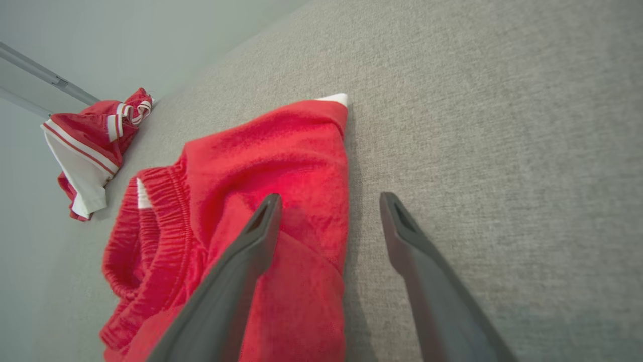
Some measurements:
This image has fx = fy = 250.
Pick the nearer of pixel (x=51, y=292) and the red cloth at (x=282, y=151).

red cloth at (x=282, y=151)

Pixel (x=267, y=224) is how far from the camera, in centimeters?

9.1

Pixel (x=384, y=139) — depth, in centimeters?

12.9

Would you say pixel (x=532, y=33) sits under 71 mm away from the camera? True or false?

false

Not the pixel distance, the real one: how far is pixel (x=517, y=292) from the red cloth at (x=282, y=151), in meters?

0.115

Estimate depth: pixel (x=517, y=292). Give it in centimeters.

8.1

